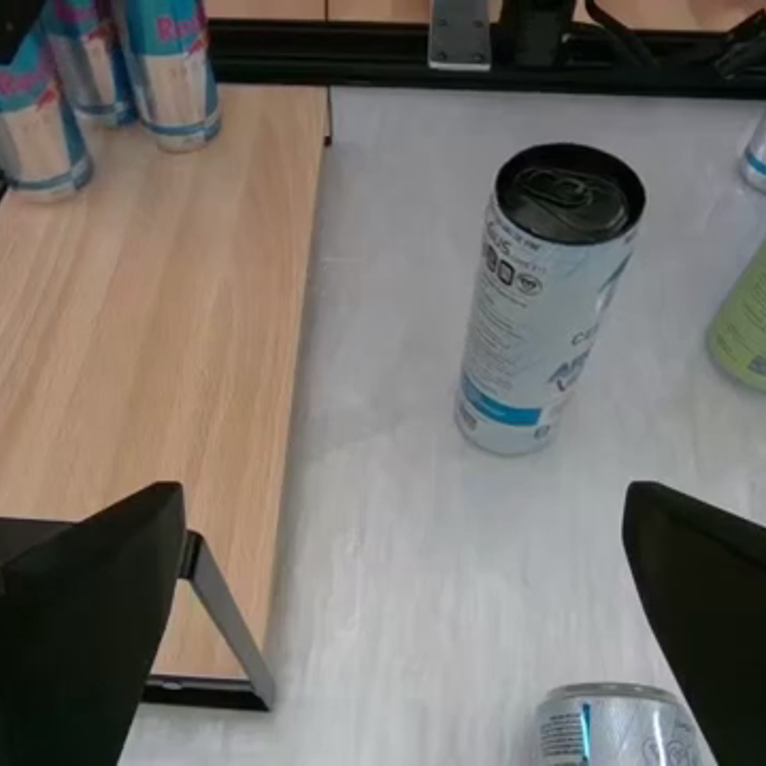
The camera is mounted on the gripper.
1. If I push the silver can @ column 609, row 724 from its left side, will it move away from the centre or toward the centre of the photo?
away from the centre
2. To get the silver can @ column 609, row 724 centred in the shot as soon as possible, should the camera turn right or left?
right
